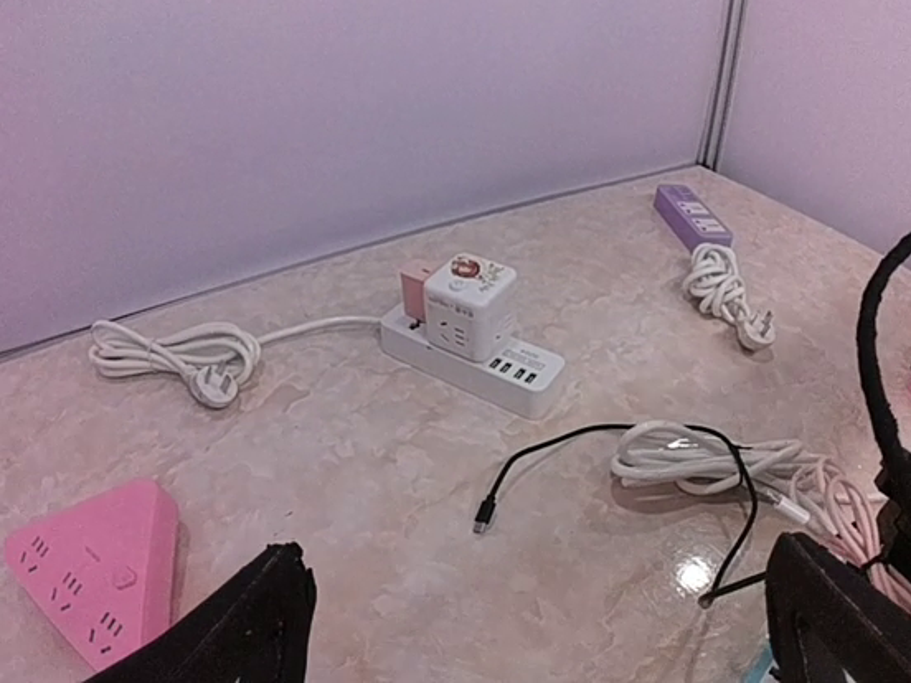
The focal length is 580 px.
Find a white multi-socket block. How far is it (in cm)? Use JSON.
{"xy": [471, 287], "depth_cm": 42.7}
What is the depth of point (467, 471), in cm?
39.5
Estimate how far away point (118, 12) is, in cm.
39.1
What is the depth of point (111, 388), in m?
0.415
